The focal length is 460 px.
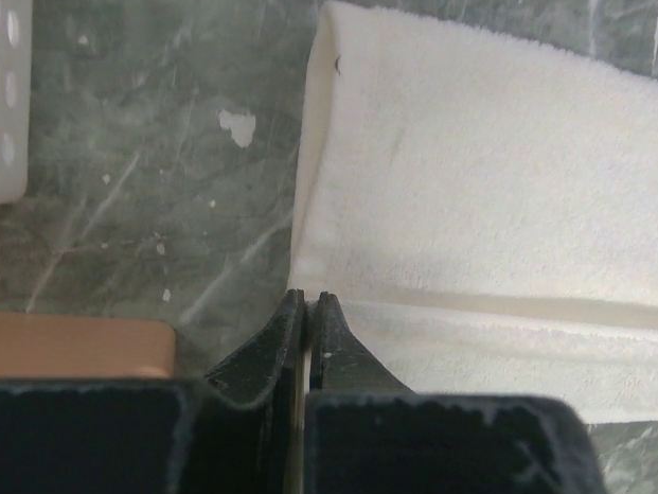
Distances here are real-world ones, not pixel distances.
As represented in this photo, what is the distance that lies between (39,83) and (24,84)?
0.039 ft

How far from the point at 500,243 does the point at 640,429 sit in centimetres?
13.7

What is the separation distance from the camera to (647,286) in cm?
21.7

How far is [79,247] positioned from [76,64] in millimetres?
56

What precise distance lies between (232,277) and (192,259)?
15 mm

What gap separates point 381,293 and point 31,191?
12.4cm

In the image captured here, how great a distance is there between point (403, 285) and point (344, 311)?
1.02 inches

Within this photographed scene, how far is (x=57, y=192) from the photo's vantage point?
0.141 meters

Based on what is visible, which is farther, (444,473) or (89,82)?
(89,82)

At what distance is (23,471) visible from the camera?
0.100ft

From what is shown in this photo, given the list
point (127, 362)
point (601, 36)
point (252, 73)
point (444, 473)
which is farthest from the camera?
point (601, 36)

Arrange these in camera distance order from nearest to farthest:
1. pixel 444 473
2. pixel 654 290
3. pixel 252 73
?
pixel 444 473
pixel 252 73
pixel 654 290

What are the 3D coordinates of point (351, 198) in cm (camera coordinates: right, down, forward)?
(0.8, -1.8, 17.1)

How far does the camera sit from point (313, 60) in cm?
15.9

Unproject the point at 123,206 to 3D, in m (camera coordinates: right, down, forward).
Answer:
(-0.066, -0.013, 0.148)

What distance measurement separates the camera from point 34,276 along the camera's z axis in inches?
5.61

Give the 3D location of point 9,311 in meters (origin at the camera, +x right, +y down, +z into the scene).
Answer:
(-0.099, 0.020, 0.142)

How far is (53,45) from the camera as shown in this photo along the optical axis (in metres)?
0.136

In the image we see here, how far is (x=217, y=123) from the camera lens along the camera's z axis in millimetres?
153

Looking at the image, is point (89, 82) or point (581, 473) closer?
point (581, 473)

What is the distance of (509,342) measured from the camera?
0.658 ft

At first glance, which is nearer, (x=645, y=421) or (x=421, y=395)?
(x=421, y=395)

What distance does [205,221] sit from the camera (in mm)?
156
